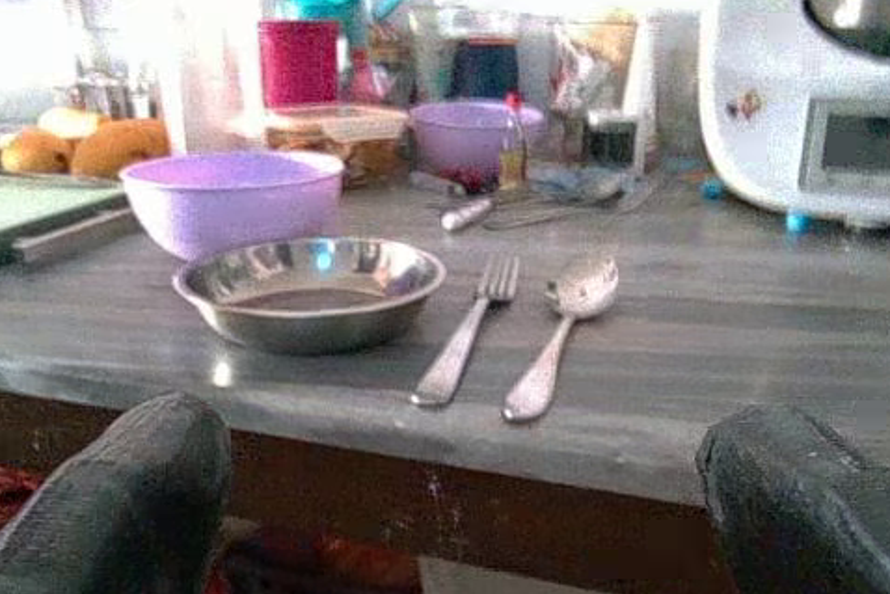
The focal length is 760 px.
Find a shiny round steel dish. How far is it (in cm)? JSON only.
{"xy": [300, 297], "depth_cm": 43.5}
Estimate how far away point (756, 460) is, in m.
0.086
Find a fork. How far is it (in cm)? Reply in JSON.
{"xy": [498, 280], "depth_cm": 46.7}
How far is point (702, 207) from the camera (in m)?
0.675
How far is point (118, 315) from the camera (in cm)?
43.0
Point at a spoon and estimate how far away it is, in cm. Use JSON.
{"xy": [581, 293], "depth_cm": 41.8}
